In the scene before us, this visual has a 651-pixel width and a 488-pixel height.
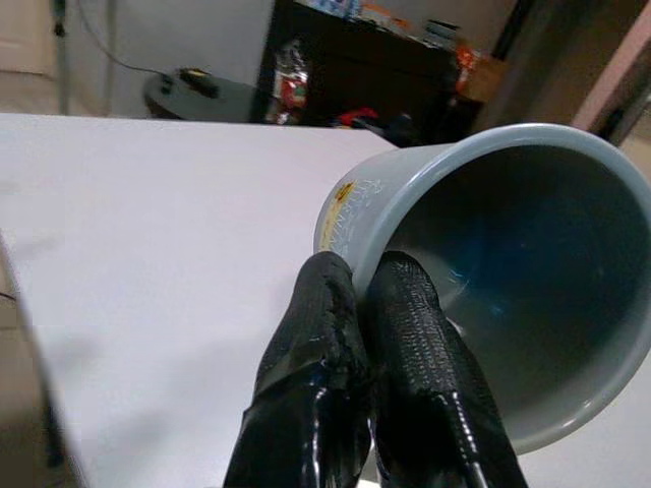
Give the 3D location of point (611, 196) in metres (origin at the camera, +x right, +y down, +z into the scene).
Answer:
(0.063, -0.009, 0.091)

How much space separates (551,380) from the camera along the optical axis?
10.3cm

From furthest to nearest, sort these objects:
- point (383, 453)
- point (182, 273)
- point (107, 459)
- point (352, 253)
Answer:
point (182, 273), point (107, 459), point (352, 253), point (383, 453)

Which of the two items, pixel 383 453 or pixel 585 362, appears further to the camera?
pixel 585 362

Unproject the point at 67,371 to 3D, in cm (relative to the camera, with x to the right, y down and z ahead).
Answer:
(-14.9, 7.8, 23.7)

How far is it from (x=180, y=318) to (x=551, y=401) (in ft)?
0.823

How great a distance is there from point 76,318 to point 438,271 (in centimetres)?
23.3

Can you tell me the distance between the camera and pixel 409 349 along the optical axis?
0.062 m

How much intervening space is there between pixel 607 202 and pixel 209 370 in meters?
0.241

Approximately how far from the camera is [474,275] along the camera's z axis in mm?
157

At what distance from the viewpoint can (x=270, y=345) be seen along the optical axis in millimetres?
67

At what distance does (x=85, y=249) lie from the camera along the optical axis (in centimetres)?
31.8

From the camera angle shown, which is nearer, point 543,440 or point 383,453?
point 383,453

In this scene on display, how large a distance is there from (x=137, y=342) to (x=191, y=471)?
3.54 inches

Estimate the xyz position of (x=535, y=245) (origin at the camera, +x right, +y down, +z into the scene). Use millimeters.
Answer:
(65, 3, 130)

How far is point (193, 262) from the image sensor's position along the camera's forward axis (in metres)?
0.343

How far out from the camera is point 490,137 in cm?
8.1

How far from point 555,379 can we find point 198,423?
0.202 m

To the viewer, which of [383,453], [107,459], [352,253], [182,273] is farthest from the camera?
[182,273]

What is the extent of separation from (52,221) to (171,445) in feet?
0.701

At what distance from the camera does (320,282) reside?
0.245ft

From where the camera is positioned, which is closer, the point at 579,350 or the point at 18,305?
the point at 579,350

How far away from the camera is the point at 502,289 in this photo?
0.475 ft
